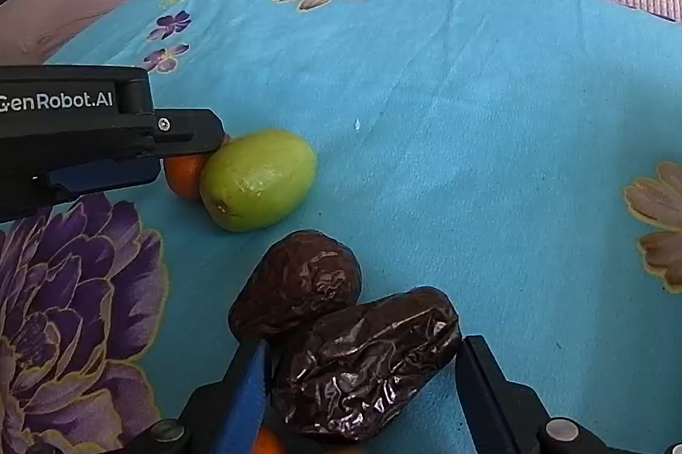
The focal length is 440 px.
Physically, the dark wrinkled date seen at <347, 373> is about 5 centimetres in length.
In reality, the dark wrinkled date seen at <347, 373> is 3 centimetres wide.
The green fruit seen at <258, 177> is roughly 5 centimetres across.
